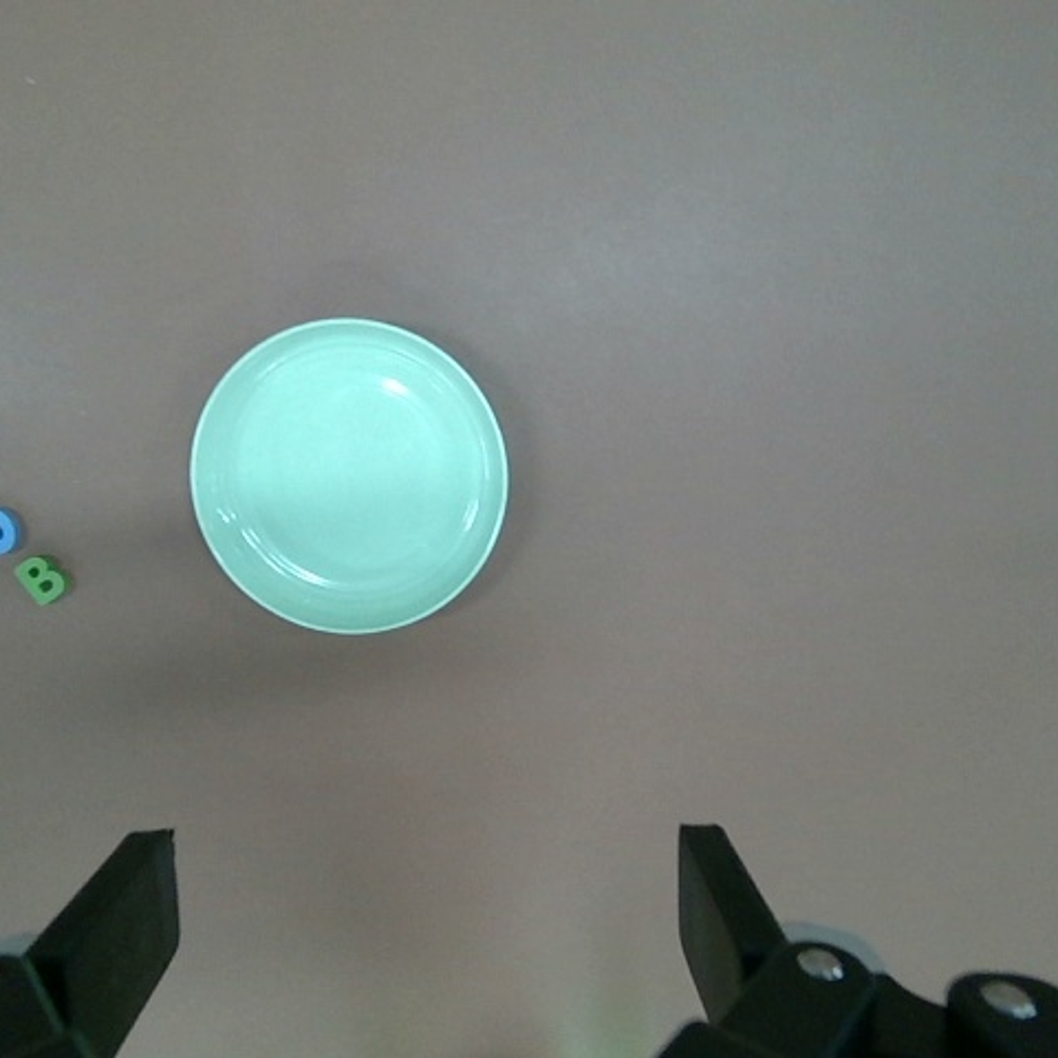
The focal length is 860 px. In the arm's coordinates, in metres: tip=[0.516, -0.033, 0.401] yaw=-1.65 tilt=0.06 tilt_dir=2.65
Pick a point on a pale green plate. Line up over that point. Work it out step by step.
Pale green plate: pixel (349, 474)
Spot straight below the gripper: (475, 519)
Error right in the image: about -0.082 m
Error up in the image: about 0.030 m
Image right, in the arm's axes = (cos(yaw), sin(yaw)) = (cos(-1.65), sin(-1.65)) = (-0.079, -0.997)
Image up, in the arm's axes = (-sin(yaw), cos(yaw)) = (0.997, -0.079)
Move = error right * image right + error up * image up = -0.082 * (-0.079, -0.997) + 0.030 * (0.997, -0.079) = (0.036, 0.079) m
Target = tip + move = (0.516, -0.033) + (0.036, 0.079) = (0.552, 0.046) m
Length of the move = sqrt(0.036^2 + 0.079^2) = 0.087 m
Already lined up (within 0.02 m)? 0.087 >= 0.02, so no
